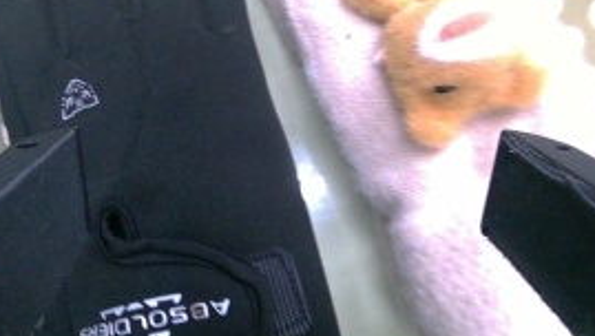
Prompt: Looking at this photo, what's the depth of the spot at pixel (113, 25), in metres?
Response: Roughly 0.162 metres.

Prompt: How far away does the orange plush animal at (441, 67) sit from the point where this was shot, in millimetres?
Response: Roughly 136 millimetres.

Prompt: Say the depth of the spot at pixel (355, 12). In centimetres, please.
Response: Roughly 16.2 centimetres.

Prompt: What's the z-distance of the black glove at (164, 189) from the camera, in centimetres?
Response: Roughly 14.2 centimetres.

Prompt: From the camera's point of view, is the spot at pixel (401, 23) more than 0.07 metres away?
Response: Yes.

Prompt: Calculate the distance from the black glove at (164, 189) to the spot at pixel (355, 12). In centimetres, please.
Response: Roughly 8.6 centimetres.

